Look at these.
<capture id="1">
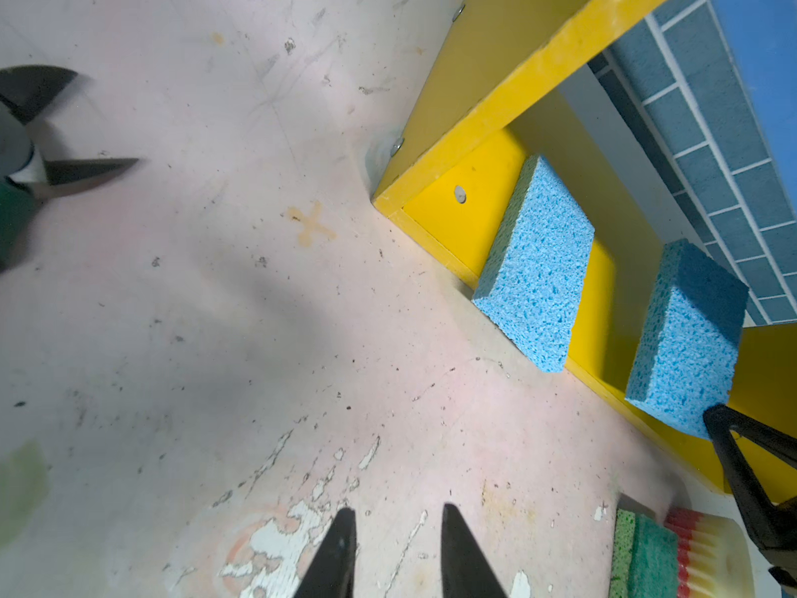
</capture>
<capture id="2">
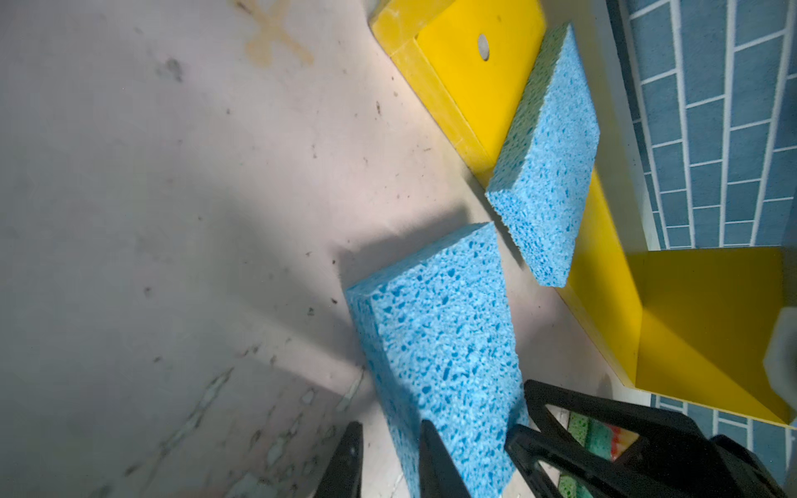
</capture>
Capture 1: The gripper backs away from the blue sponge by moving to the left.
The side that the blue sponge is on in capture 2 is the right.
